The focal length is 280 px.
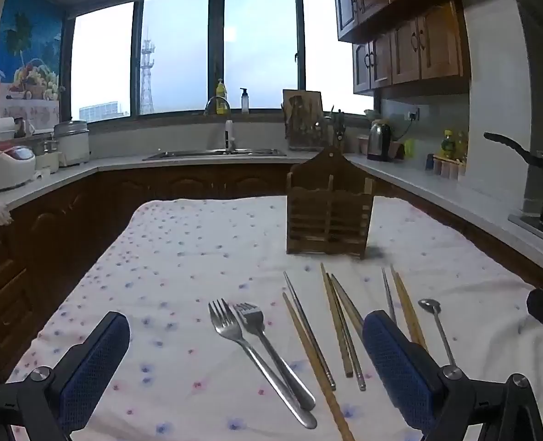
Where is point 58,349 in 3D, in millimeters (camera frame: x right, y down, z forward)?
(-230, 141, 224)

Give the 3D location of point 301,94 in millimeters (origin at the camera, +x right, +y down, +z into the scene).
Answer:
(231, -910, 1921)

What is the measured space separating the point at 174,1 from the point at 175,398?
2763 mm

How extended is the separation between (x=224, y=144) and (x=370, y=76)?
1.21 m

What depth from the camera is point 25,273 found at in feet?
2.59

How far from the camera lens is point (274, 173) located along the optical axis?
1522 millimetres

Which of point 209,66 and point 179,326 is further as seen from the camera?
point 209,66

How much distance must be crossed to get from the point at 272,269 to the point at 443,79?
129.4 centimetres

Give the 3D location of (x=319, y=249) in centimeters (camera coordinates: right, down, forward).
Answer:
(8.2, 4.9, 48.4)

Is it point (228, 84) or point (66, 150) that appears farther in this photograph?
point (228, 84)

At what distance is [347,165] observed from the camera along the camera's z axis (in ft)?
1.65

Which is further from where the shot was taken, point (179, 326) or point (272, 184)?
point (272, 184)

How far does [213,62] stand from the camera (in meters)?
2.05

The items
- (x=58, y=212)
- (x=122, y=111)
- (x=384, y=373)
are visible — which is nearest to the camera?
(x=384, y=373)

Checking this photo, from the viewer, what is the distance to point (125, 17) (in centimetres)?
182.2

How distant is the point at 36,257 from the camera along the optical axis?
34.07 inches

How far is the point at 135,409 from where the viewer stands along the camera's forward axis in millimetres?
184

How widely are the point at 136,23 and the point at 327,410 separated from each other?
2770 mm

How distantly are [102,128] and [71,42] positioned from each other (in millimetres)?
986

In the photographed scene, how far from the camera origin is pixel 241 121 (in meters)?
2.05

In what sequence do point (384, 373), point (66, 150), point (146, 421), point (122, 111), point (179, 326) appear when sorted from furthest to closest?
point (122, 111)
point (66, 150)
point (179, 326)
point (146, 421)
point (384, 373)

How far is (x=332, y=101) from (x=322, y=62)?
14.14 inches

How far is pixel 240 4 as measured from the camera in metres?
1.92
